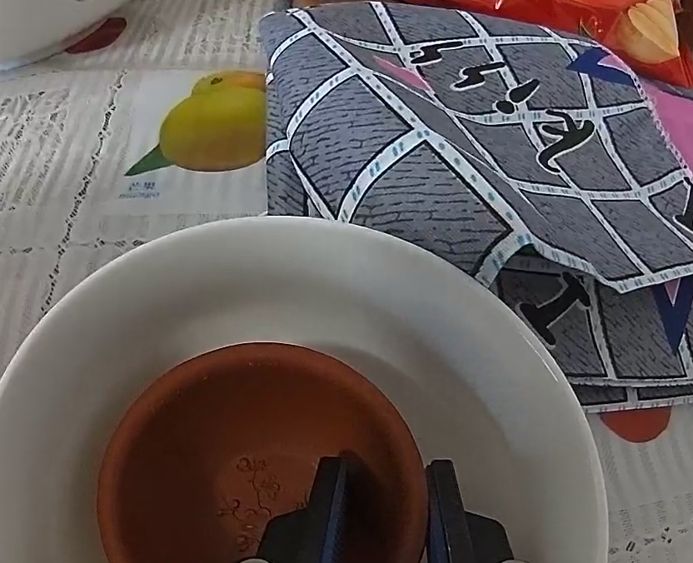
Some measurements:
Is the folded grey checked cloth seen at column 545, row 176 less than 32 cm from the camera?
Yes.
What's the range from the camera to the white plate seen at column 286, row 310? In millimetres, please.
Around 114 mm.
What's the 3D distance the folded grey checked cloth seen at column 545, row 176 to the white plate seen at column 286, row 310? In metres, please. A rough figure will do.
Around 0.11 m.
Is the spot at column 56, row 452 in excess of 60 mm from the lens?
Yes.
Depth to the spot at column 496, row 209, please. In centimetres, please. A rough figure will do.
Roughly 10 cm.
